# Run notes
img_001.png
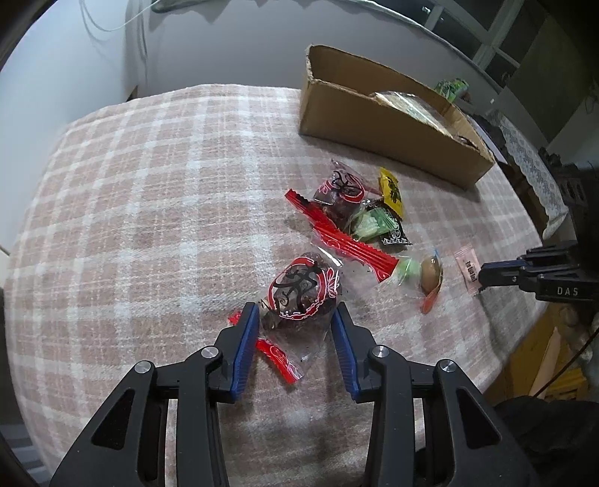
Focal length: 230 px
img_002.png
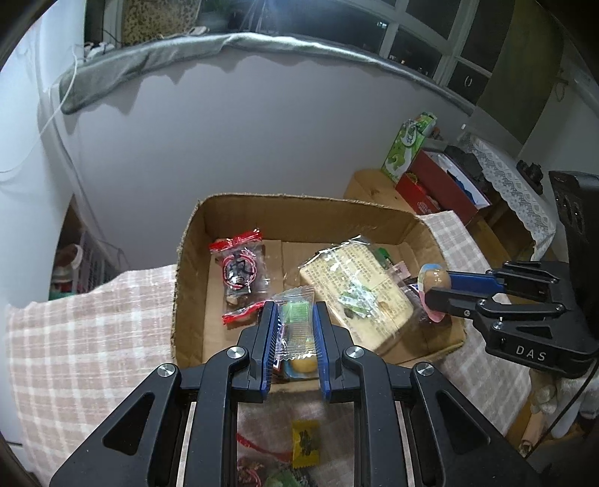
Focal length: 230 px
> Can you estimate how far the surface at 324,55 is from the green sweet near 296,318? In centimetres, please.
60.3
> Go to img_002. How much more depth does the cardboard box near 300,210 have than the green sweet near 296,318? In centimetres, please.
11.9
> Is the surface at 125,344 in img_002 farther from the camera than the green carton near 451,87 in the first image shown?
Nope
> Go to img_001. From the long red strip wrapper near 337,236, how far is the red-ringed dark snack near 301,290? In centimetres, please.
4.1
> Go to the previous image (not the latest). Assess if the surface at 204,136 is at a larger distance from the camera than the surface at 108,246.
Yep
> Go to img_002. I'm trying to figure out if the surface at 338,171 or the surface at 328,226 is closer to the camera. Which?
surface at 328,226
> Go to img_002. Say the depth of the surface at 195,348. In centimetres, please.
16.5
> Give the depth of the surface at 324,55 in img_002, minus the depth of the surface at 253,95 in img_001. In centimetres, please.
18.7
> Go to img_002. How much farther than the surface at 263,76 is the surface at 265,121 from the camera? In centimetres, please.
10.8
